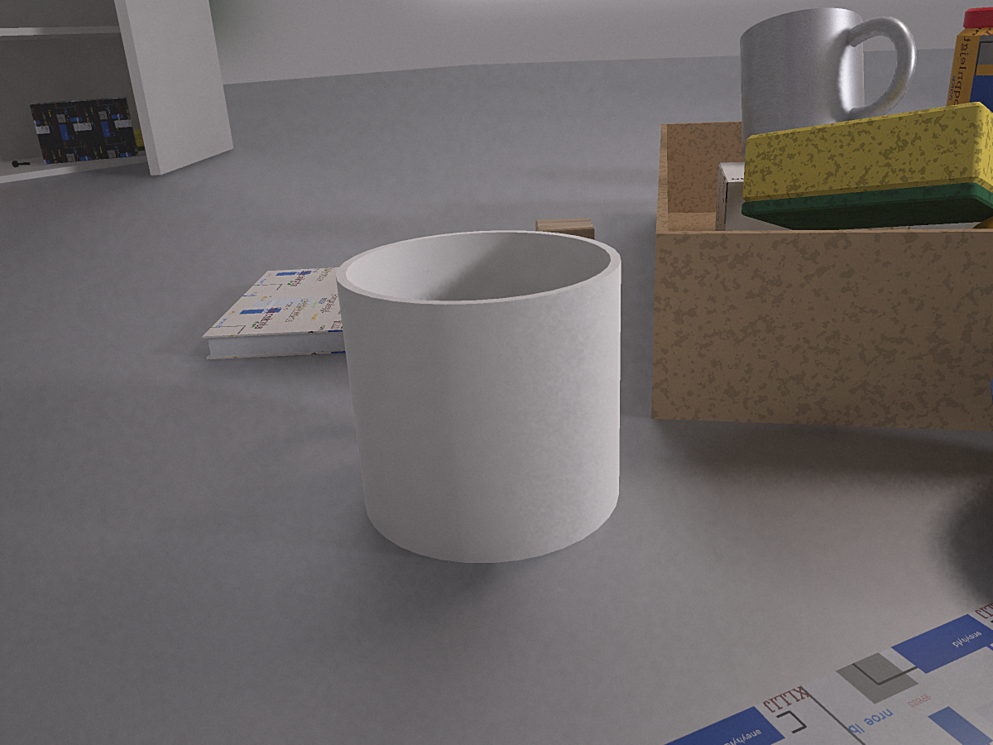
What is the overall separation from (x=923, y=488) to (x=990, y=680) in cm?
8.9

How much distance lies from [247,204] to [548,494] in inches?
27.39

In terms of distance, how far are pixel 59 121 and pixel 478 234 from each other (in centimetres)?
115.4

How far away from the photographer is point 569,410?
228 millimetres

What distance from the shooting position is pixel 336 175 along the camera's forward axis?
3.308ft

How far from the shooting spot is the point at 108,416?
1.154 ft

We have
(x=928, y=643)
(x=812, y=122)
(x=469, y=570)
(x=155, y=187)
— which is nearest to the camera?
(x=928, y=643)

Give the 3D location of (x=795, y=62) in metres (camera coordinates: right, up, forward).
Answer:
(0.174, 0.180, 0.468)

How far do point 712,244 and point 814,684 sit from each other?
15.9 centimetres

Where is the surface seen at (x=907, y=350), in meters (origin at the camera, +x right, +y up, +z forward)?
(0.150, 0.008, 0.293)

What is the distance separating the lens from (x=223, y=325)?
422 mm

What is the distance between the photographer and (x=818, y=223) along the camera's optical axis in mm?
389

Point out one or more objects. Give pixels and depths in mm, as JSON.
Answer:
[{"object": "sponge", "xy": [875, 171], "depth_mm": 334}]

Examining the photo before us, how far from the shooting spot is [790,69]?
46.9 cm

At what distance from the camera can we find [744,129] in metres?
0.50

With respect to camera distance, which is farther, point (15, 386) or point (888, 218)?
point (15, 386)

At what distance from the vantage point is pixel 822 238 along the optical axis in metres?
0.28

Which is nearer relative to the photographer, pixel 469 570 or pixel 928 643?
pixel 928 643
